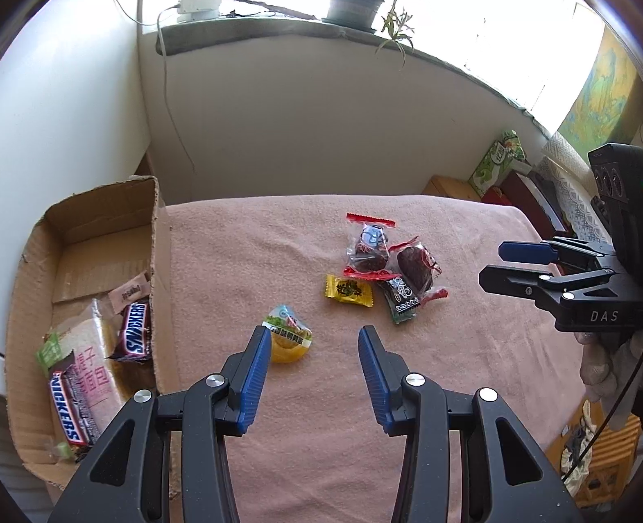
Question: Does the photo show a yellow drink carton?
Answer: no

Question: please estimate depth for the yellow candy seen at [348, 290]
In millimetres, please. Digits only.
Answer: 227

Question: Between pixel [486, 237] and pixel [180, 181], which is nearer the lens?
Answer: pixel [486, 237]

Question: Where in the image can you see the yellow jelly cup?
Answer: [287, 338]

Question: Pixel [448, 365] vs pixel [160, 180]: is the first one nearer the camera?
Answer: yes

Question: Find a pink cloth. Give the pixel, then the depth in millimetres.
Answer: [320, 425], 159 millimeters

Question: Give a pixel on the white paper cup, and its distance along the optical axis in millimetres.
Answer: not visible

